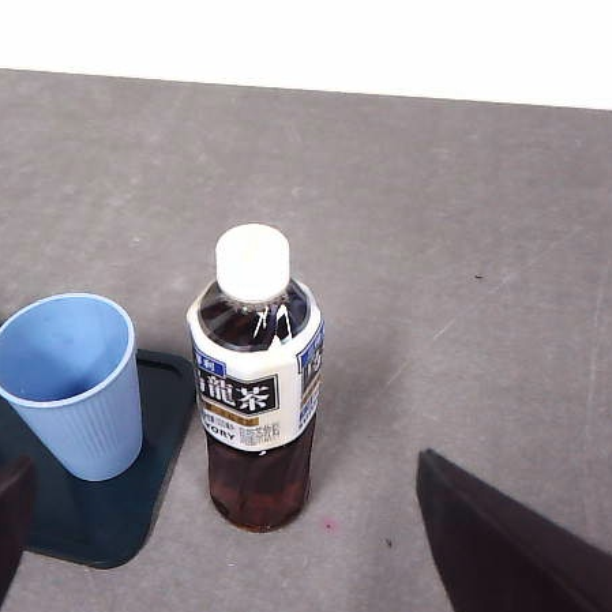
**how much left or right till im lined up with the dark oolong tea bottle located at [255, 397]**
0.5 inches to the right.

**What's the along-axis gap between the gripper tips and the dark oolong tea bottle located at [255, 397]?**
5.5 inches.

